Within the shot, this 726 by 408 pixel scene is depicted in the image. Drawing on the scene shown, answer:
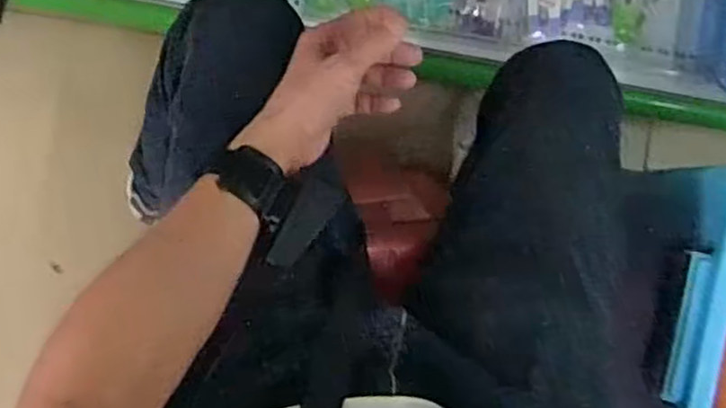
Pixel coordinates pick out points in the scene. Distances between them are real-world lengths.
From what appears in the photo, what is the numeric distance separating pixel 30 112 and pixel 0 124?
0.040 meters

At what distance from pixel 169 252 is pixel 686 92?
30.53 inches

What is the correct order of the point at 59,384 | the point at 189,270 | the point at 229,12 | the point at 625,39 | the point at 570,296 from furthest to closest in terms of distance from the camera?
1. the point at 625,39
2. the point at 570,296
3. the point at 229,12
4. the point at 189,270
5. the point at 59,384

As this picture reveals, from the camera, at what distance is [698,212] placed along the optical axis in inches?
28.70

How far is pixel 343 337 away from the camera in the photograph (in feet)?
1.643

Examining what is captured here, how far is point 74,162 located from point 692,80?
0.845 metres

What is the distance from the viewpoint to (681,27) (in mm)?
957

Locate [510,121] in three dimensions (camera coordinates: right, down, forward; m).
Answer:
(0.149, -0.086, 0.726)

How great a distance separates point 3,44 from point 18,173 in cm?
17.5

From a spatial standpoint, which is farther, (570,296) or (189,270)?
(570,296)

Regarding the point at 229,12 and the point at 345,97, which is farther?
the point at 229,12

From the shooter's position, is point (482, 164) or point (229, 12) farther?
point (482, 164)

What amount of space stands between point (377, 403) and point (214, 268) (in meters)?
0.141

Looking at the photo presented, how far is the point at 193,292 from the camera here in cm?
46.2

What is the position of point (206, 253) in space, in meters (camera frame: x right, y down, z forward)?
(-0.104, 0.031, 0.468)

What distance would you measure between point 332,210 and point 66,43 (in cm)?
61.1

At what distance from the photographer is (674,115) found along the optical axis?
1.120 meters

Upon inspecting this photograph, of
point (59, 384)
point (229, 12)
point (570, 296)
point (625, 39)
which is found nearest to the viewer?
point (59, 384)

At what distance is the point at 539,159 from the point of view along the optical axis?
730mm

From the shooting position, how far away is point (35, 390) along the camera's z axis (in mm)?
409

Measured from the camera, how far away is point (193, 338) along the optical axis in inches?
18.16

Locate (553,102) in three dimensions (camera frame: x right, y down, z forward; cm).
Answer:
(18.9, -10.5, 71.3)

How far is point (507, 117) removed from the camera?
72.7 centimetres
